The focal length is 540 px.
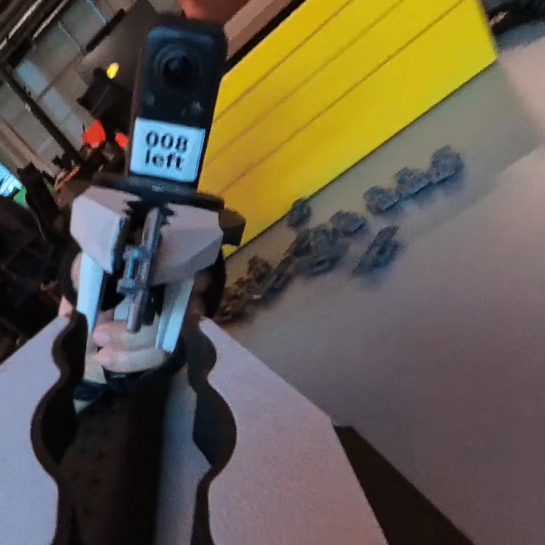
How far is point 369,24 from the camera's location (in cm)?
42.8

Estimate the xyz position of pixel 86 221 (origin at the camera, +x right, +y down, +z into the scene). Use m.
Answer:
(-0.074, -0.018, 0.203)

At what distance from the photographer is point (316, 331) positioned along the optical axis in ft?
1.02

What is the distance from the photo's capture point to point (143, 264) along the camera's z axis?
17.3cm

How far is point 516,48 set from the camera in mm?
457

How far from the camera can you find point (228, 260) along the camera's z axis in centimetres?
48.7

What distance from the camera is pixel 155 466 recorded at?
280 millimetres

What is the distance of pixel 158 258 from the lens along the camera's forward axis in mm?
183

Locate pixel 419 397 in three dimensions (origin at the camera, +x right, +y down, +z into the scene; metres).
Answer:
(0.053, 0.053, 0.226)

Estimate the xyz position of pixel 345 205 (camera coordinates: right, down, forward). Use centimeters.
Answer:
(4.3, -4.1, 42.4)

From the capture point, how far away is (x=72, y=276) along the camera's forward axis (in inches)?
9.67

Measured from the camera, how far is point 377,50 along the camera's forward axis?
1.436ft
